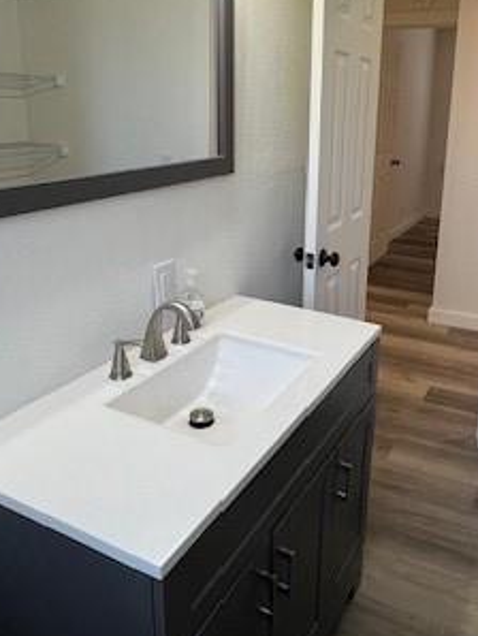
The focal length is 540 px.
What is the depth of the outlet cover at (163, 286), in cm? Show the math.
Edge pixels: (163, 261), (163, 303)
True span ≈ 11.1 cm
Span in pixels = 303 − 261 = 42 px
Depth = focal length × true span ÷ span in pixels = 540 × 11.1 ÷ 42 = 142.7 cm
